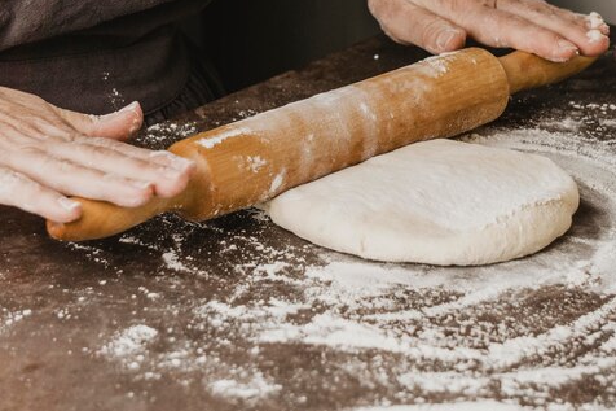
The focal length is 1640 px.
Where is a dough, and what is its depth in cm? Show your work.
Pixel: (435, 205)
Edges: (269, 210), (577, 200)
Span in pixels = √((577 − 269)² + (210 − 200)²) = 308 px
Real span ≈ 20.8 cm
Distance = focal length × real span / span in pixels = 1640 × 20.8 / 308 = 110.8 cm
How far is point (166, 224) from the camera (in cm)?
111.8
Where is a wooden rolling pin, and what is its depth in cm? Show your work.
Pixel: (331, 134)
Edges: (48, 231), (592, 60)
Span in pixels = √((592 − 48)² + (231 − 60)²) = 570 px
Real span ≈ 40.2 cm
Distance = focal length × real span / span in pixels = 1640 × 40.2 / 570 = 115.7 cm
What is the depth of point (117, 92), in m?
1.37
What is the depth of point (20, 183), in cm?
103.5
